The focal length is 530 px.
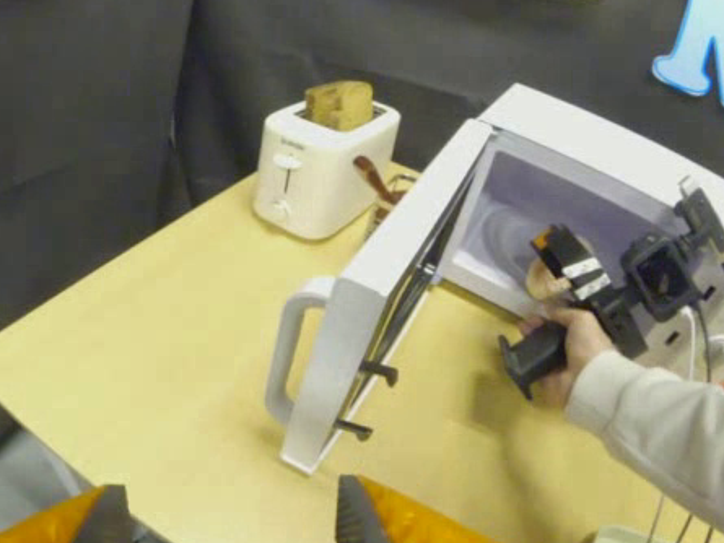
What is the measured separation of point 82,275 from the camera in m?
0.969

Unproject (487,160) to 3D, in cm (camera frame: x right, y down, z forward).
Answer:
(14.8, -14.2, 57.4)

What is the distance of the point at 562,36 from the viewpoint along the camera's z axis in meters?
0.826

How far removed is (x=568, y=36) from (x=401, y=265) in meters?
0.794

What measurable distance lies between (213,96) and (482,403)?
924mm

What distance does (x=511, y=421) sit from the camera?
56.3 cm

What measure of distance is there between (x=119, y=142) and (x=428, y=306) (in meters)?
0.686

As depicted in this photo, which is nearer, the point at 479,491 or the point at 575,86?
the point at 479,491

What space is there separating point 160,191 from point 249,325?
652 mm

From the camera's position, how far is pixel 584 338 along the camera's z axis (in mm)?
415

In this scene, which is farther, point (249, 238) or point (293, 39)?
point (293, 39)

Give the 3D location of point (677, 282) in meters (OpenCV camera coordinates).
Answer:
(0.295, 0.009, 0.414)

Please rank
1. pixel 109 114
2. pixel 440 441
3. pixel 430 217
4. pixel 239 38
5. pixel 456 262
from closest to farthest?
pixel 430 217 < pixel 440 441 < pixel 456 262 < pixel 109 114 < pixel 239 38

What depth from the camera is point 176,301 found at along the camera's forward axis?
576 mm

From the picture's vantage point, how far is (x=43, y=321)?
0.493 meters

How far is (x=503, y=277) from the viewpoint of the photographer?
0.722 metres

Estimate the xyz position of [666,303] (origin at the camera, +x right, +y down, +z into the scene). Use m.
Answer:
(0.287, 0.031, 0.422)

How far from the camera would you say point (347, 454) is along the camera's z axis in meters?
0.474

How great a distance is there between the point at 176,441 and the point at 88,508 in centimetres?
34.7

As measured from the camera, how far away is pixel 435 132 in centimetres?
101.7

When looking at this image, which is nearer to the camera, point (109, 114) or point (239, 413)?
point (239, 413)

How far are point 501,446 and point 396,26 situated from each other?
2.723ft

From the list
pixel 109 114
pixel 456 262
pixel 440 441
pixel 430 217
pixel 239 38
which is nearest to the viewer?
pixel 430 217
